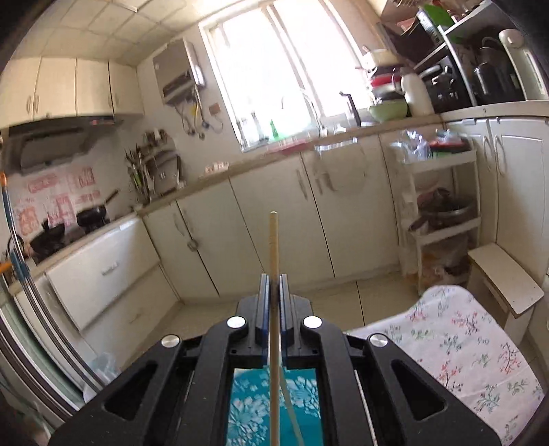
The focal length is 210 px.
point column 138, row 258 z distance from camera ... 1.106 m
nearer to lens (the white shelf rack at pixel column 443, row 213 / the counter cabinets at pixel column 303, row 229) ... the white shelf rack
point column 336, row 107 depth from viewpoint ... 1.272 m
